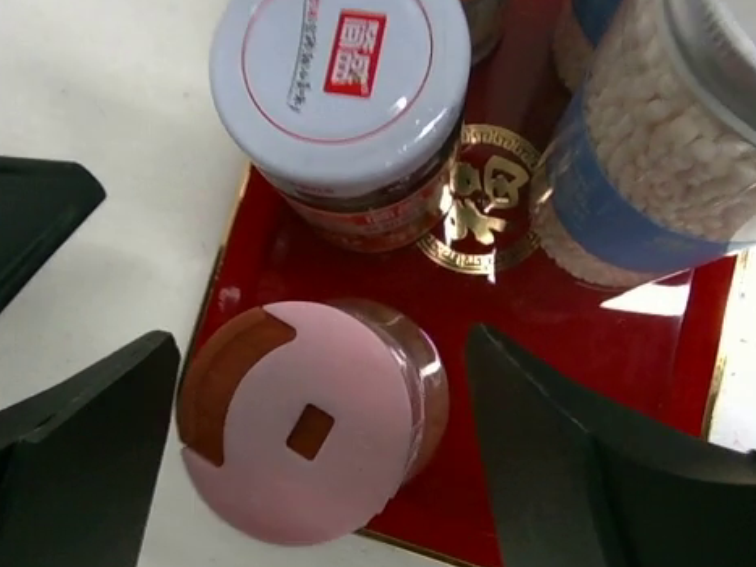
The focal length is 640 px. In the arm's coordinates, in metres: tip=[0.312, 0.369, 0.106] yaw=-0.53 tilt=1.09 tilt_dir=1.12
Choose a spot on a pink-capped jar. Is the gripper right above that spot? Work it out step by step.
Pink-capped jar: at (308, 425)
Where the gripper would land: (319, 342)
Gap right in the picture ≈ 0.003 m
Gap up in the picture ≈ -0.018 m
Picture right, in the arm's axes = (cos(yaw), sin(yaw)) = (cos(-0.53), sin(-0.53)) = (0.863, -0.506)
Picture up, in the arm's axes = (-sin(yaw), cos(yaw)) = (0.506, 0.863)
Move = gap right × picture right + gap up × picture up = 0.003 × (0.863, -0.506) + (-0.018) × (0.506, 0.863) = (-0.007, -0.017) m
New position = tip + move = (0.312, 0.369) + (-0.007, -0.017) = (0.305, 0.352) m
Distance to move = √((-0.007)² + (-0.017)²) = 0.018 m
Lined up (within 0.02 m)? 0.018 < 0.02, so yes
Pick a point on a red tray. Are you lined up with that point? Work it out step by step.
Red tray: at (598, 342)
Where the gripper would land: (319, 342)
Gap right in the picture ≈ 0.081 m
Gap up in the picture ≈ 0.004 m
Picture right, in the arm's axes = (cos(yaw), sin(yaw)) = (cos(-0.53), sin(-0.53)) = (0.863, -0.506)
Picture up, in the arm's axes = (-sin(yaw), cos(yaw)) = (0.506, 0.863)
Move = gap right × picture right + gap up × picture up = 0.081 × (0.863, -0.506) + 0.004 × (0.506, 0.863) = (0.072, -0.038) m
New position = tip + move = (0.312, 0.369) + (0.072, -0.038) = (0.384, 0.331) m
Distance to move = √(0.072² + (-0.038)²) = 0.081 m
Lined up (within 0.02 m)? 0.081 ≥ 0.02, so no
